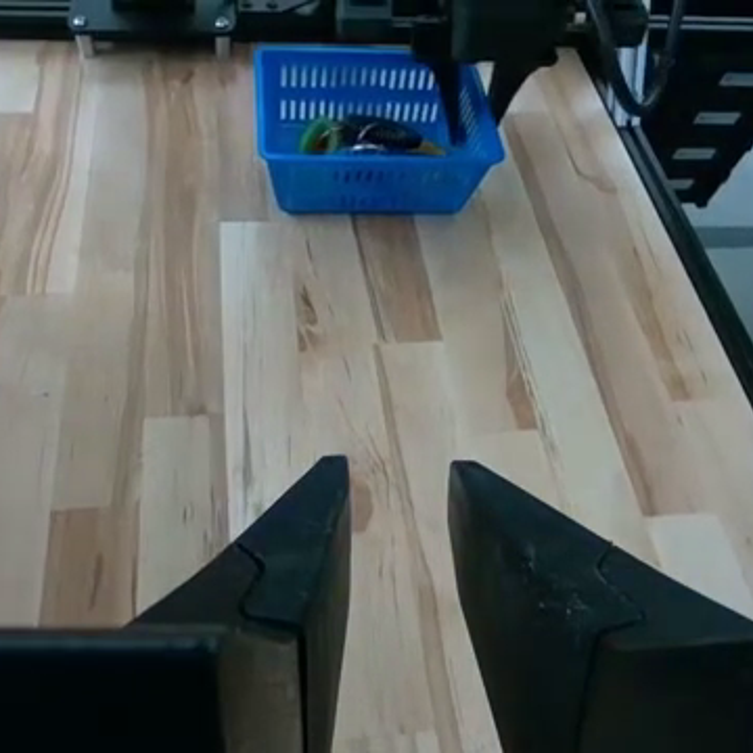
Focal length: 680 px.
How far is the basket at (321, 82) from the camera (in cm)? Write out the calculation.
Actual span ≈ 16.8 cm
Edges: (260, 129), (496, 129)
Span in pixels = 496 − 260 = 236 px
Depth = focal length × actual span ÷ span in pixels = 680 × 16.8 ÷ 236 = 48.4 cm
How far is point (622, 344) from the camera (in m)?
0.425
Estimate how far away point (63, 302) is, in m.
0.403
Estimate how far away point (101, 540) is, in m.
0.332
